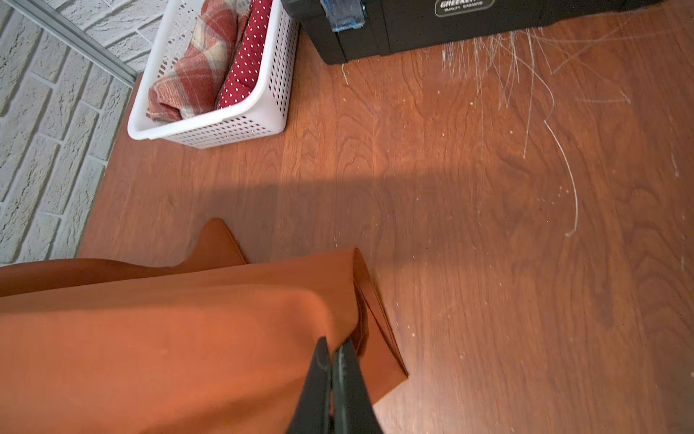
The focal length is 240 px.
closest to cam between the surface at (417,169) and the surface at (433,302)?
surface at (433,302)
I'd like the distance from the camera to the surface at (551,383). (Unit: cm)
20.4
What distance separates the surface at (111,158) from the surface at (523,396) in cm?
82.8
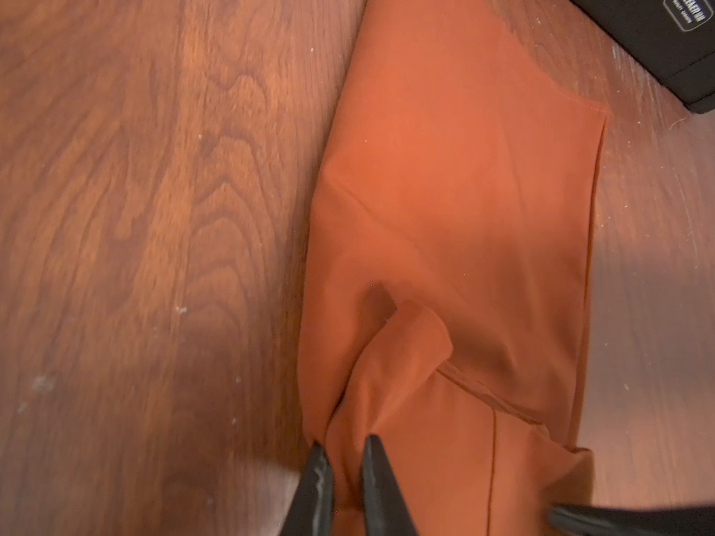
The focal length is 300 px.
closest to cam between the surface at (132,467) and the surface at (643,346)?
surface at (132,467)
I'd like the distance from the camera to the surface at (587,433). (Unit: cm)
20.6
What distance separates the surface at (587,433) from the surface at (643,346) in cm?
11.2
